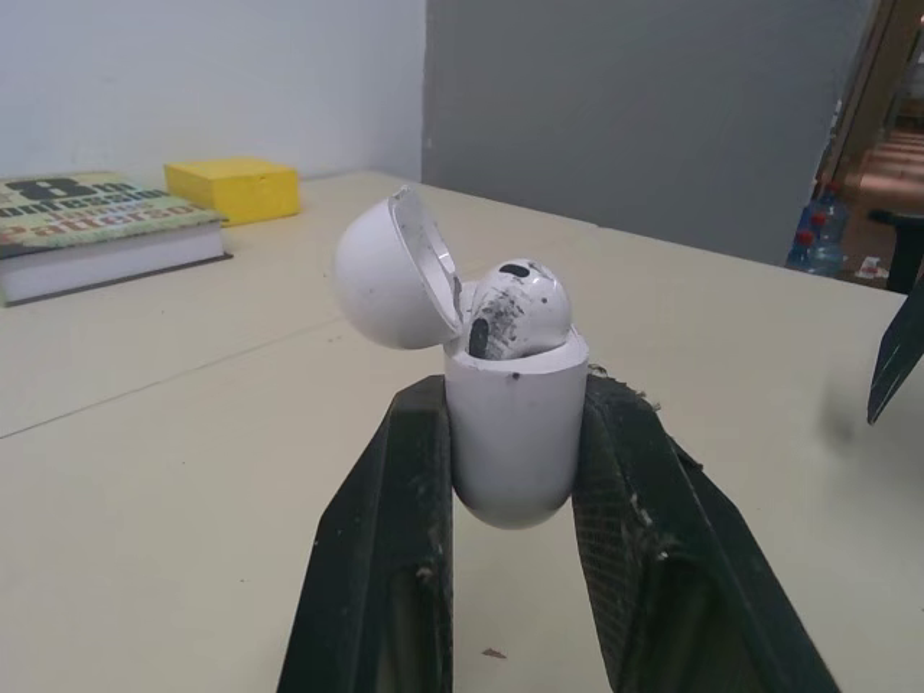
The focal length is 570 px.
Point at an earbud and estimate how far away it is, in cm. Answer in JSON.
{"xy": [521, 306], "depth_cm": 7.3}
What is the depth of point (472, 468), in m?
0.078
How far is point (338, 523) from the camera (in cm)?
6.5
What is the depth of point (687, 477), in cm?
6.7
